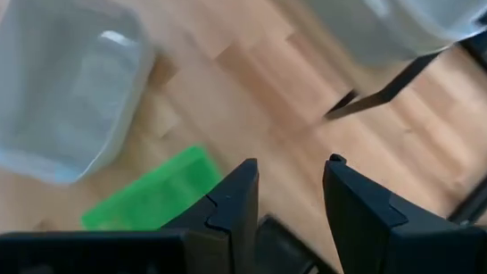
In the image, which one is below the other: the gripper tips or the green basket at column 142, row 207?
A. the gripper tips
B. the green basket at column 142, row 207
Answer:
B
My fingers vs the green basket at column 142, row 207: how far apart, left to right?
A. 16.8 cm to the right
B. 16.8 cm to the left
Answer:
B
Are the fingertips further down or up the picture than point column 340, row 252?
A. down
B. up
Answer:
B
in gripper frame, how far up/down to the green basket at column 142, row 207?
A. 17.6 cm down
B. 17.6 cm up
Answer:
A
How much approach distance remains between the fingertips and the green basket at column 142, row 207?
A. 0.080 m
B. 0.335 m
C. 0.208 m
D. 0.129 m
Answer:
C
